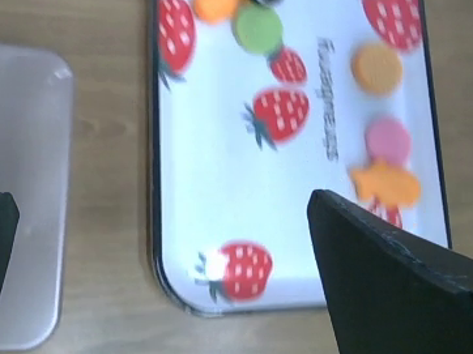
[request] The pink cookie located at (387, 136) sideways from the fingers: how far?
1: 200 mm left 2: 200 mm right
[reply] 2
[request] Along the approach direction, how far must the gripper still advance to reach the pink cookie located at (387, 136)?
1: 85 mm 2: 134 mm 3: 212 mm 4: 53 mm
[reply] 3
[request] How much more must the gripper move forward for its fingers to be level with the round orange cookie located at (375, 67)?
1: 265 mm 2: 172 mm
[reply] 1
